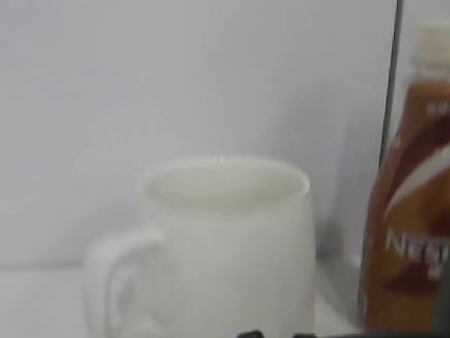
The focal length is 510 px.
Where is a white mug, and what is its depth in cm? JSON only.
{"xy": [221, 250], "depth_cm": 20.9}
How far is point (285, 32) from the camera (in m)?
0.301
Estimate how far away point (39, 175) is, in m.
0.316
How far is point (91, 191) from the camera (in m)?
0.324
